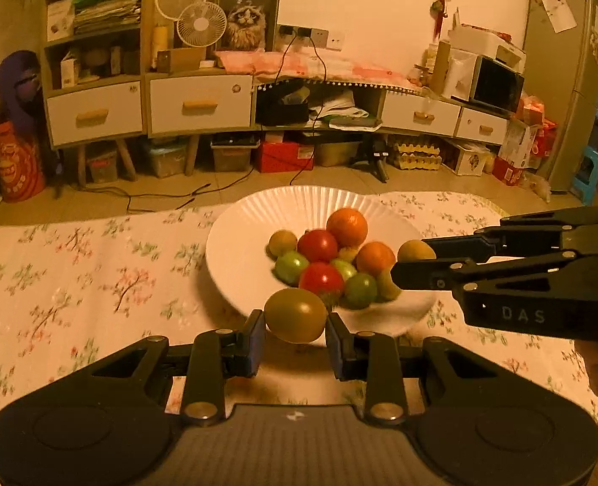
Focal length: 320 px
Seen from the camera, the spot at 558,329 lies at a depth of 87 millimeters.
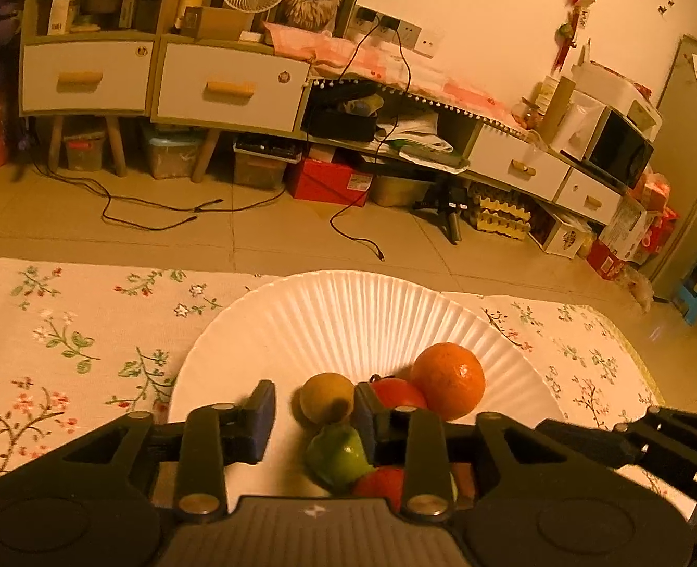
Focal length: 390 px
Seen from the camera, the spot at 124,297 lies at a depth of 209 millimeters.
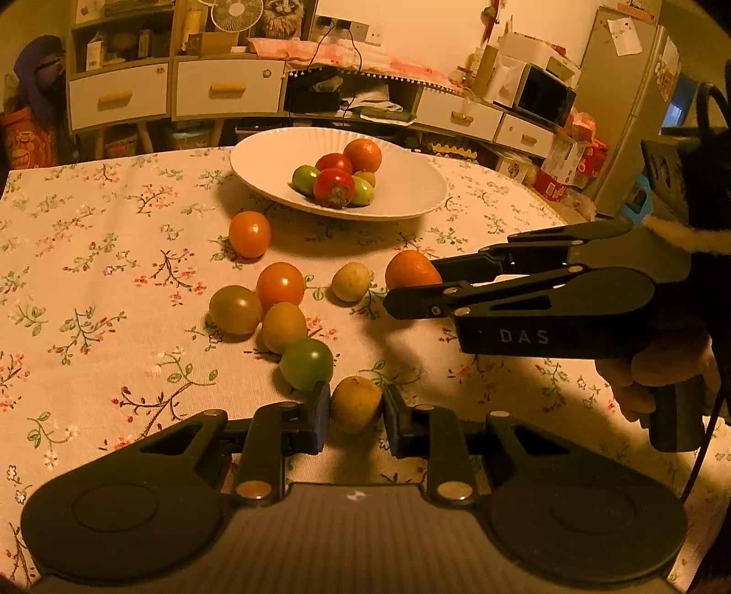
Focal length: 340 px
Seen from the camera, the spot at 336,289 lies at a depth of 222 millimeters.
